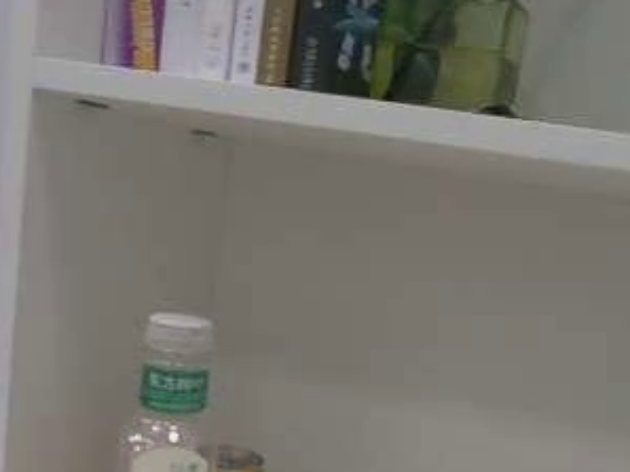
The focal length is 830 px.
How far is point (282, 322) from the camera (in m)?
0.724
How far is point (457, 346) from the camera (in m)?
0.686
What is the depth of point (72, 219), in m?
0.544
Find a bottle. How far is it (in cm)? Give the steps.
Location: (168, 445)
Edges: (119, 446), (213, 457)
Apparent span = sqrt((213 - 119)^2 + (457 - 446)^2) = 95 px
True span ≈ 5.7 cm
Depth = focal length * true span / apparent span = 830 * 5.7 / 95 = 49.8 cm
